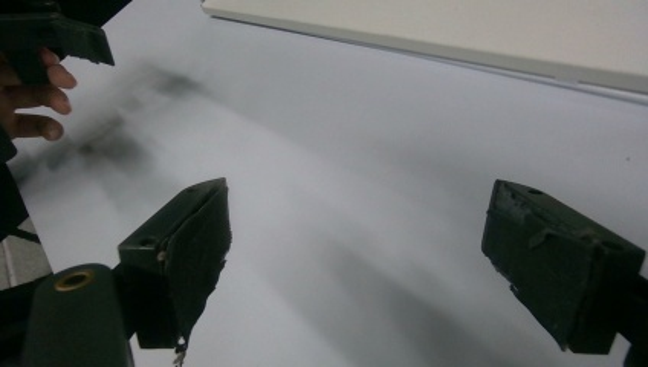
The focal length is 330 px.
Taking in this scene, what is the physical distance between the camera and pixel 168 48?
1.147ft

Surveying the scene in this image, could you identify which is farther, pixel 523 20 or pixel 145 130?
pixel 145 130

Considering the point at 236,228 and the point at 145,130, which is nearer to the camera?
the point at 236,228

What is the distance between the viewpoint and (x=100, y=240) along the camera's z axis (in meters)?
0.23

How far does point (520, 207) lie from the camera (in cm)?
7.9

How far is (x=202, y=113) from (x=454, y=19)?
191 mm

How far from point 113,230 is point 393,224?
0.635 ft

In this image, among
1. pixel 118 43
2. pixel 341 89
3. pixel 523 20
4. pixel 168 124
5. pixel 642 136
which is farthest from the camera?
pixel 118 43

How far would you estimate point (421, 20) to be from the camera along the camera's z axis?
7.98 inches

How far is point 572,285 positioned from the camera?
0.07 meters

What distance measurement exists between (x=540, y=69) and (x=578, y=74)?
0.051 feet

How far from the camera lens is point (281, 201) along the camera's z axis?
18.8cm

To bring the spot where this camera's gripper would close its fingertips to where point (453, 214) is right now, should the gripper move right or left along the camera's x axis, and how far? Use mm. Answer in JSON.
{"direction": "right", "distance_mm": 49}

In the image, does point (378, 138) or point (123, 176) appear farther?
point (123, 176)

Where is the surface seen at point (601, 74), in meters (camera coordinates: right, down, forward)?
(0.121, -0.048, 0.144)

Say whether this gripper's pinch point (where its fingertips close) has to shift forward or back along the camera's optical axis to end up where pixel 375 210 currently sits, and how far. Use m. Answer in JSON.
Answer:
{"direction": "forward", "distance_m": 0.051}

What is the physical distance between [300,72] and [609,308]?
0.722ft

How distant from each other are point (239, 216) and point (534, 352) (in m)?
0.15

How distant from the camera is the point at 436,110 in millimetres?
180

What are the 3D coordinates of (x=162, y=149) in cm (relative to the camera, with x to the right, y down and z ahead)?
(-12.5, -2.7, 25.8)

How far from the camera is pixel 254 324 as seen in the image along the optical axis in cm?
15.6

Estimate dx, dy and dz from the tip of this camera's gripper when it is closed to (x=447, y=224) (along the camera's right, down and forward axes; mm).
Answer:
(46, 12, 35)

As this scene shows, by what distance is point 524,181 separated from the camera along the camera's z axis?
144 mm

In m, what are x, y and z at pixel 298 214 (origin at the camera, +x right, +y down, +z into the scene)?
(-0.013, 0.017, 0.179)

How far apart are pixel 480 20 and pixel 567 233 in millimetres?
159

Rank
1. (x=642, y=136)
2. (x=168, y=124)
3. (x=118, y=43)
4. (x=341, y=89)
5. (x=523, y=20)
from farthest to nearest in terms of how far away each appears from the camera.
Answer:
(x=118, y=43) > (x=168, y=124) > (x=341, y=89) > (x=523, y=20) > (x=642, y=136)

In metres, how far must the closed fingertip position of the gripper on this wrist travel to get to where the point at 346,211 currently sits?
0.06
